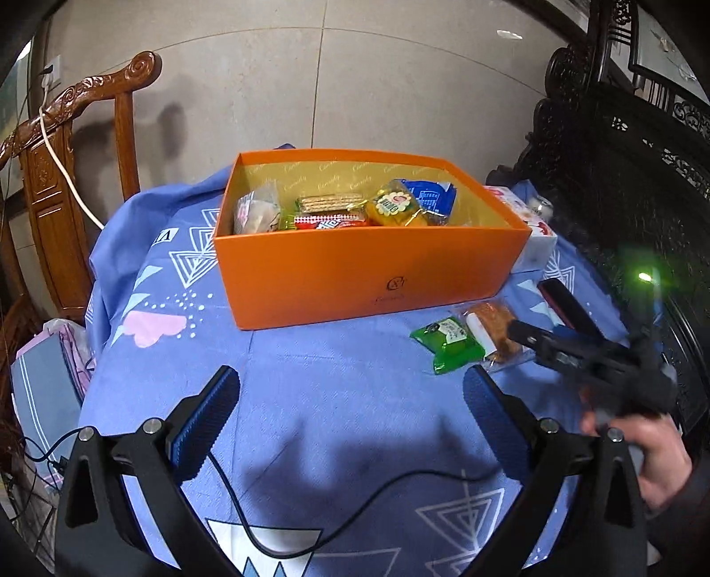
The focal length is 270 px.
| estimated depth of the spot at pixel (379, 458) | 8 in |
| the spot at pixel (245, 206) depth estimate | 10 in |
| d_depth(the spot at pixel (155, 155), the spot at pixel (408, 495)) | 10 in |
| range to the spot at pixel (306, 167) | 14 in |
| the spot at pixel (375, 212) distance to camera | 11 in |
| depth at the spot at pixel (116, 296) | 13 in |
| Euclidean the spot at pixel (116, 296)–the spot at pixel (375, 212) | 17 in |
